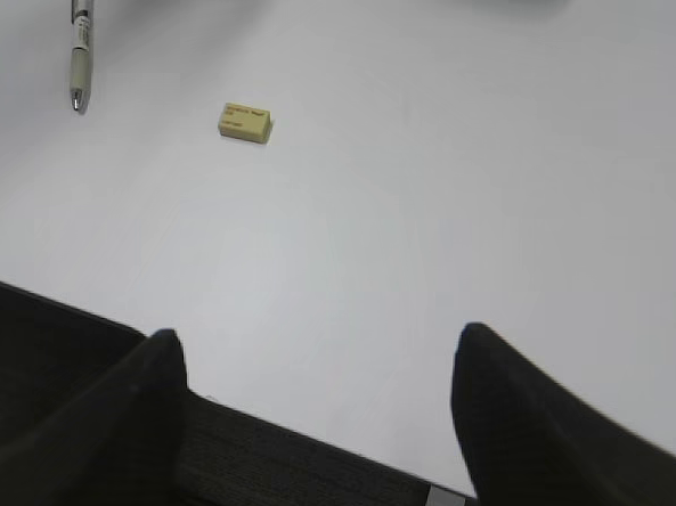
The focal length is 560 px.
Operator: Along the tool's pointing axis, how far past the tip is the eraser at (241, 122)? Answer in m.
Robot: Something like 0.285m.
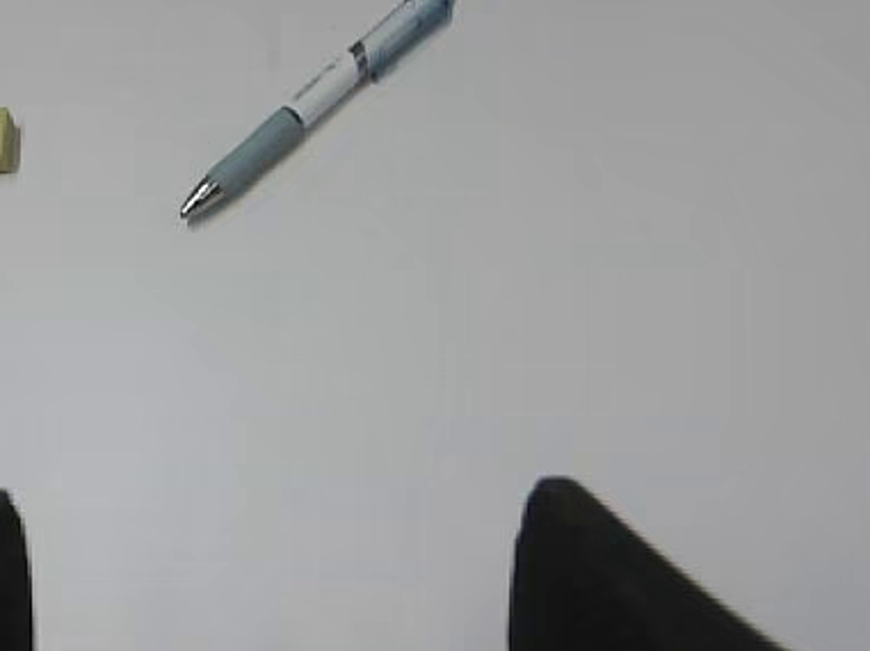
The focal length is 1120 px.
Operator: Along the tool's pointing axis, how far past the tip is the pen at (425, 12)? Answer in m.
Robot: Something like 0.317m.
